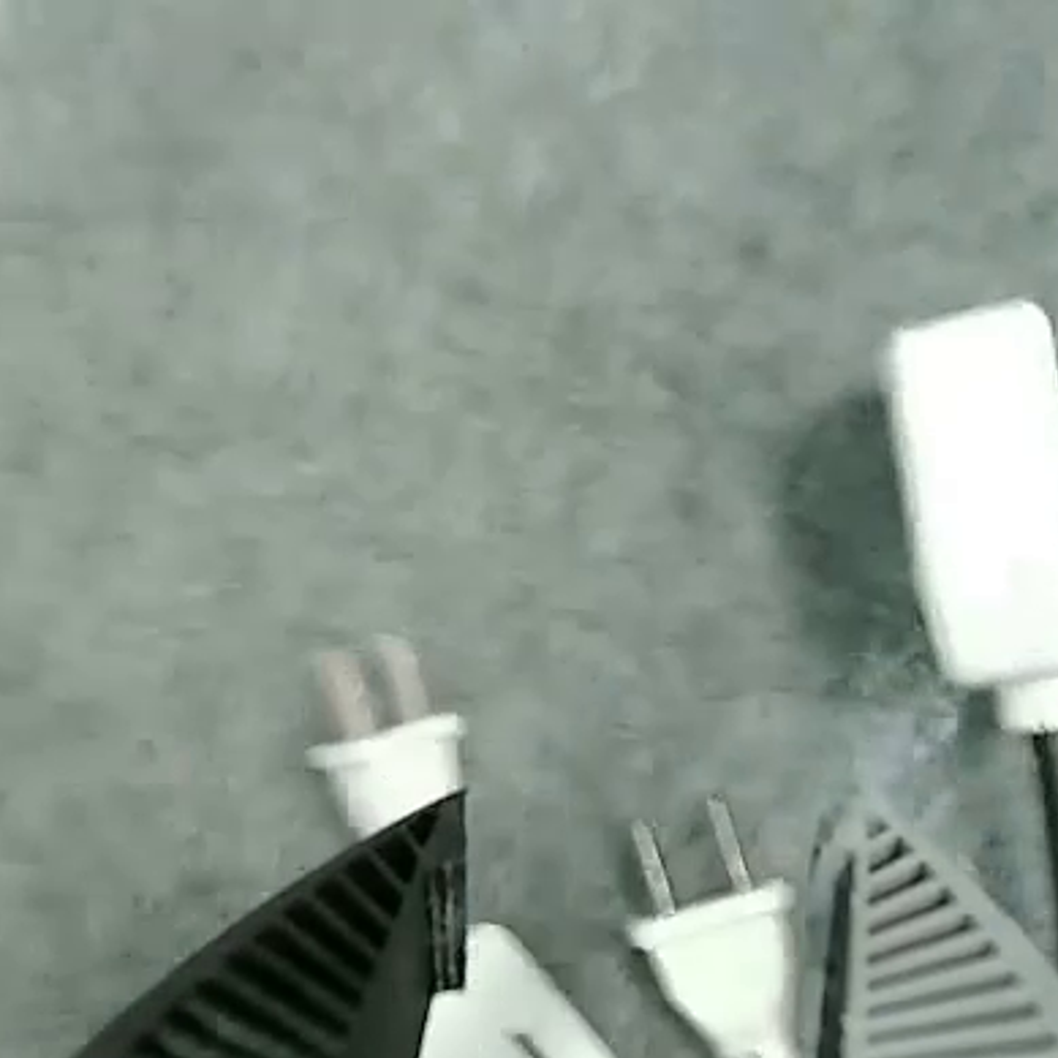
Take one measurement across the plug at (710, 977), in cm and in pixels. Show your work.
Physical span ≈ 2.0 cm
Endpoints: (660, 981), (793, 971)
Span in pixels = √((793 − 660)² + (981 − 971)²) = 133 px
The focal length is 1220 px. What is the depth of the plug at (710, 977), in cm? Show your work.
Depth = focal length × physical span ÷ span in pixels = 1220 × 2.0 ÷ 133 = 18.3 cm
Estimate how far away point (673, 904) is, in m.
0.195
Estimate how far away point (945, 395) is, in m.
0.158
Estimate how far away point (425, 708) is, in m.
0.214
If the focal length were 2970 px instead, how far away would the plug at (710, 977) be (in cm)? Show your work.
Depth = focal length × physical span ÷ span in pixels = 2970 × 2.0 ÷ 133 = 44.7 cm
